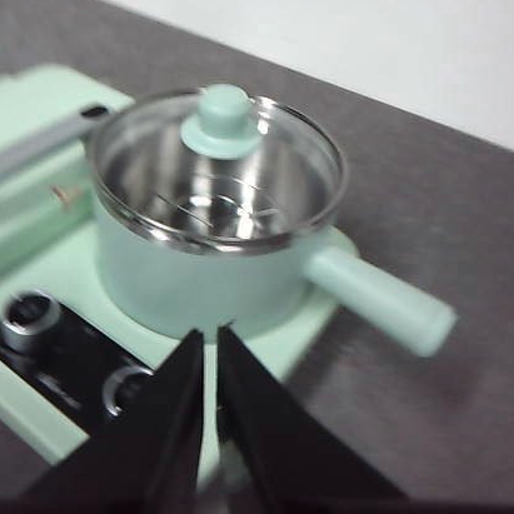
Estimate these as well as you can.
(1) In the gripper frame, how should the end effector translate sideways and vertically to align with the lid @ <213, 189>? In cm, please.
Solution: Right 0.4 cm, then down 6.1 cm.
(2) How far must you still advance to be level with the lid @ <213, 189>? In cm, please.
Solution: 28.5 cm.
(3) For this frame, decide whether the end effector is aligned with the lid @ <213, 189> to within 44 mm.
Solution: No.
